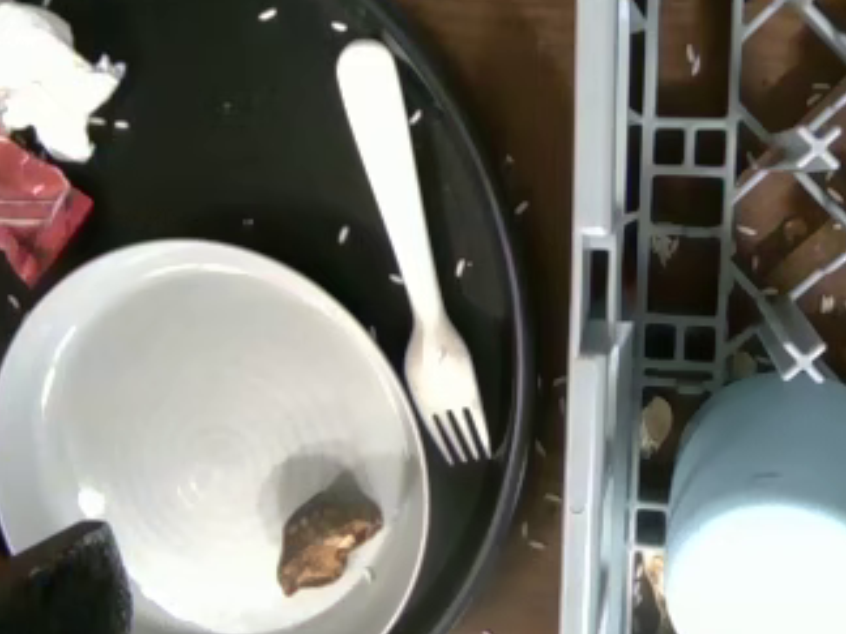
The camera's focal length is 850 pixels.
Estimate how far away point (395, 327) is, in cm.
32.3
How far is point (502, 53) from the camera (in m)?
0.309
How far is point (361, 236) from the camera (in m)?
0.322
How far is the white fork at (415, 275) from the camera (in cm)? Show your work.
Real span ~ 15.8 cm
Edges: (357, 44), (461, 459)
Apparent span = sqrt((461 - 357)**2 + (459 - 44)**2) = 428 px
Distance from the camera = focal length * real span / apparent span = 850 * 15.8 / 428 = 31.4 cm
